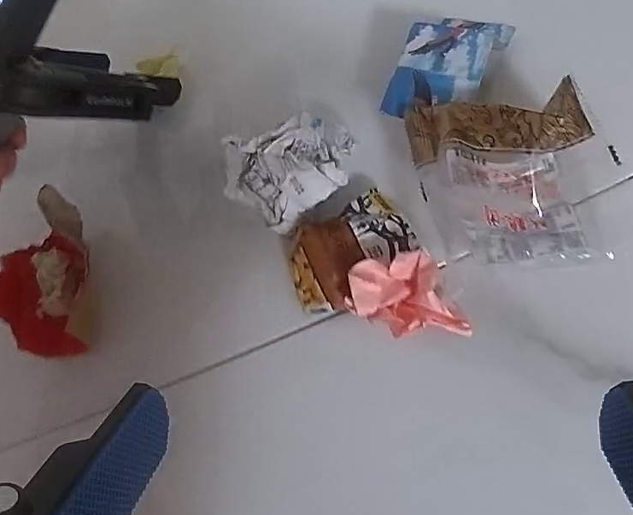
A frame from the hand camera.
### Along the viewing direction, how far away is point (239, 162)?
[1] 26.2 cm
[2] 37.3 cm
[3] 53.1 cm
1

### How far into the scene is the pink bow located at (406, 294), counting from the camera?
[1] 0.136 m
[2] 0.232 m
2

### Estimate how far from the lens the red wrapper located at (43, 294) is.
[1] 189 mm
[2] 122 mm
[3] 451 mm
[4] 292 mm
4

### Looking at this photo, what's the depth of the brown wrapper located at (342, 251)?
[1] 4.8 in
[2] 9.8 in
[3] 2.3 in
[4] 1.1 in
2

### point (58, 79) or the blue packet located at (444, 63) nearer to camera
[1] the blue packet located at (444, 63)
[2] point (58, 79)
2

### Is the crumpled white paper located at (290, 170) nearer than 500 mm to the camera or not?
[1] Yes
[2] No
1

